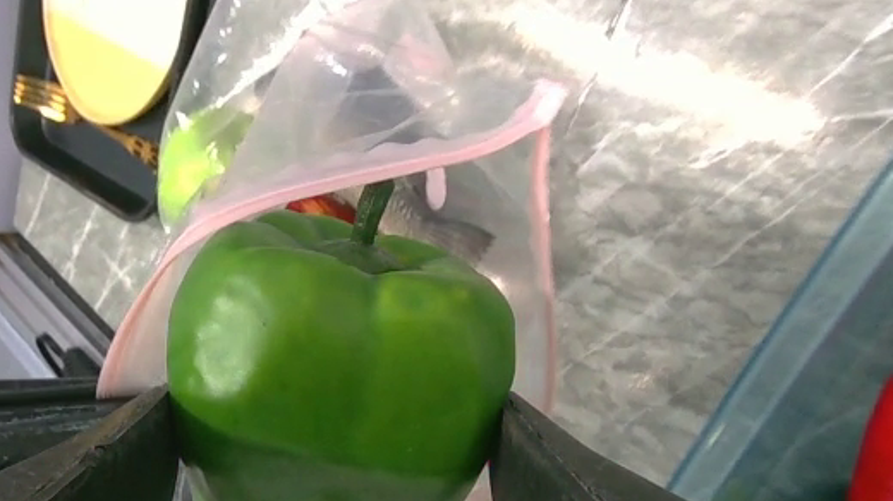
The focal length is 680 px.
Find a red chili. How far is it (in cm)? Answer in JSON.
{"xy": [868, 467], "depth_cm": 23.2}
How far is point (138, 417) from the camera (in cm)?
12.1
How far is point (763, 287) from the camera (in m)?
0.266
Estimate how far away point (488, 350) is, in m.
0.127
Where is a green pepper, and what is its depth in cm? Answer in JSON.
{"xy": [340, 361], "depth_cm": 12.2}
